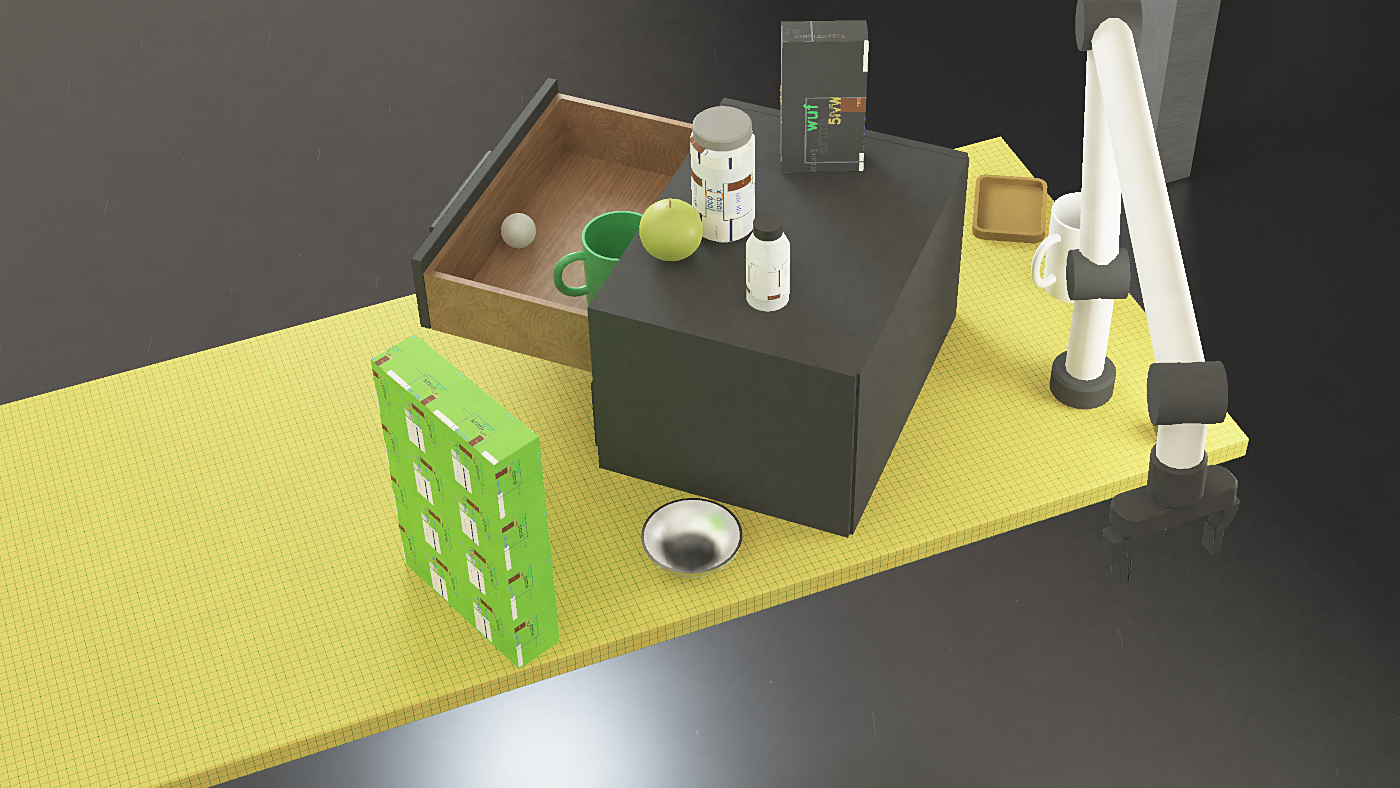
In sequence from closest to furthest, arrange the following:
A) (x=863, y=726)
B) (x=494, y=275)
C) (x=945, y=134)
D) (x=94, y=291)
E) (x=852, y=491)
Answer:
(x=852, y=491)
(x=494, y=275)
(x=863, y=726)
(x=94, y=291)
(x=945, y=134)

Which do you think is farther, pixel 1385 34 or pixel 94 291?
pixel 1385 34

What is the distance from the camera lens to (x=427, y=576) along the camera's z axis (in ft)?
7.43

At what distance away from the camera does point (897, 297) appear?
7.318 ft

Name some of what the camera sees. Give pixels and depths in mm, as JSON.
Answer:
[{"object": "tray", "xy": [1010, 209], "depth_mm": 2696}]

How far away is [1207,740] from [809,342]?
3.781ft

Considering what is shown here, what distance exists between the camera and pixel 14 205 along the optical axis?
12.834 ft

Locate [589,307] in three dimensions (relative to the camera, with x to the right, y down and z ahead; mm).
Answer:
(-114, -89, 2228)

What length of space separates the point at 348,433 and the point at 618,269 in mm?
395

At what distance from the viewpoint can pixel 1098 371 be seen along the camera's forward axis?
2426 millimetres

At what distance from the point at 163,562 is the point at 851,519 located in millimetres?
734

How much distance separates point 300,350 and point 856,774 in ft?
3.27

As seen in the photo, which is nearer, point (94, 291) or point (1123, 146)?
point (1123, 146)

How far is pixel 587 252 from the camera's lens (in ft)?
7.66

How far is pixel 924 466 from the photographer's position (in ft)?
7.83

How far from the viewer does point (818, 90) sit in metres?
2.30

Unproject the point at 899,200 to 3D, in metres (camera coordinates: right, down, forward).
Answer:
(0.216, -0.209, 2.343)

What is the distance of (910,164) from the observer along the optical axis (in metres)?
2.39
